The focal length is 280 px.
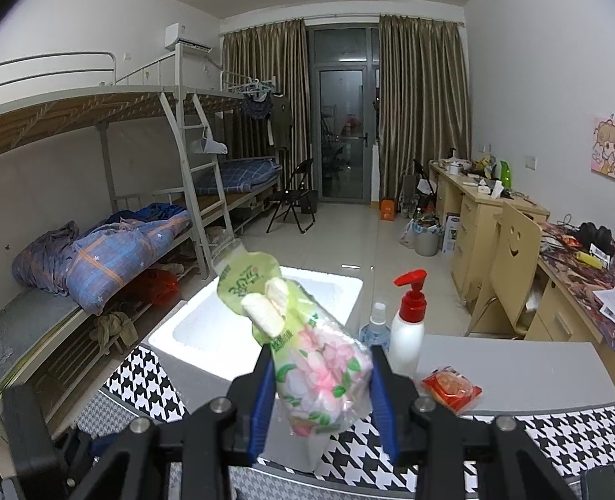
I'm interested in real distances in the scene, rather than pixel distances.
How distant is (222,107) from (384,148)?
6.744 ft

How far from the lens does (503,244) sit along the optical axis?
3.311 ft

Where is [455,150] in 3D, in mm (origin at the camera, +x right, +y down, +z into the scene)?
(1744, -1240, 2882)

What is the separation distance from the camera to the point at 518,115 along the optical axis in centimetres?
164.1

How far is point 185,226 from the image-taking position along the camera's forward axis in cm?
184.8

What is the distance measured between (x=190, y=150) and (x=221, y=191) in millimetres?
412

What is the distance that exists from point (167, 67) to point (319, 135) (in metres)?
2.235

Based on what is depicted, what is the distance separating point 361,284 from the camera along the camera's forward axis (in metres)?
0.310

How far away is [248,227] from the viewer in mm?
3220

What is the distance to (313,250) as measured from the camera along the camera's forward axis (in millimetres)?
2574

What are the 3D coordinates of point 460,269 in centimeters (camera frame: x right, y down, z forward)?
(109.9, 12.2, 180.6)

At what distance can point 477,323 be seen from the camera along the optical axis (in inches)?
51.68

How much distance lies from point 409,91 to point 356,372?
3734mm

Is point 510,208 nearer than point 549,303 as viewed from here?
No

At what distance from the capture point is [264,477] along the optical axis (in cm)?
23.8

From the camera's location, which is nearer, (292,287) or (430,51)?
(292,287)

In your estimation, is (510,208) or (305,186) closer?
(510,208)

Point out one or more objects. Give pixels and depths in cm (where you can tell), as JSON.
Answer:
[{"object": "white foam box", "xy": [214, 332], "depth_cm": 31.0}, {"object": "red-capped pump bottle", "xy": [408, 325], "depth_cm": 26.5}, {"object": "red snack packet", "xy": [452, 387], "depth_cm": 31.0}, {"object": "small clear bottle", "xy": [376, 325]}]
